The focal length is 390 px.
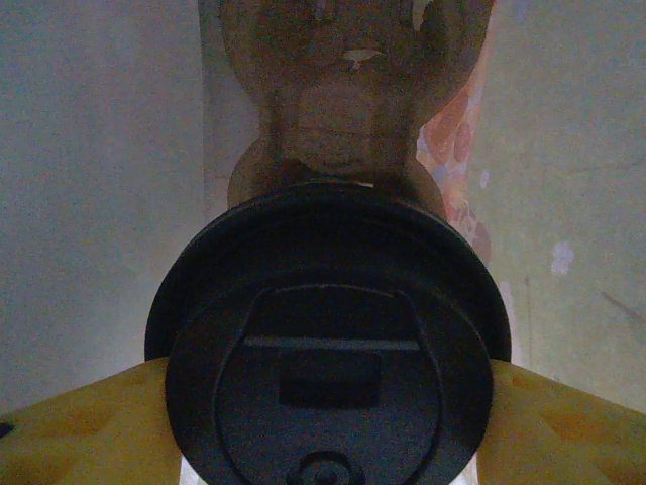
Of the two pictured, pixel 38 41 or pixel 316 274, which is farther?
pixel 38 41

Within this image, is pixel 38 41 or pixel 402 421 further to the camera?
pixel 38 41

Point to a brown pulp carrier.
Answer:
(343,112)

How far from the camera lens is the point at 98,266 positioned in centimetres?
23.4

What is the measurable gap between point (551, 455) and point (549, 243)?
65 millimetres

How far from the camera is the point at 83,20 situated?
0.187m

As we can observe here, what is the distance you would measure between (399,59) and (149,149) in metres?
0.148

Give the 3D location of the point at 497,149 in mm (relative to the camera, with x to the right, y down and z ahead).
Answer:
(58, -31, 130)

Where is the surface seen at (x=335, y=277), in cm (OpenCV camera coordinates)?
(0.2, 0.6, 7.0)

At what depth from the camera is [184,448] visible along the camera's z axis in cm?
8.1

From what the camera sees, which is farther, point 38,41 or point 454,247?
point 38,41

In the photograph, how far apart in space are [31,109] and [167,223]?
87 millimetres

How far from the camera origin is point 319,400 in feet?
0.254

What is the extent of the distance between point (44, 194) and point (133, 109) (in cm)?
7.1

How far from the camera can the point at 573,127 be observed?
0.338 ft

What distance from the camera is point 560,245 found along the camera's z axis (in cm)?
10.4

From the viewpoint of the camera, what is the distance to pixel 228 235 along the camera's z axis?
0.086 metres

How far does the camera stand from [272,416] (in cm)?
7.8
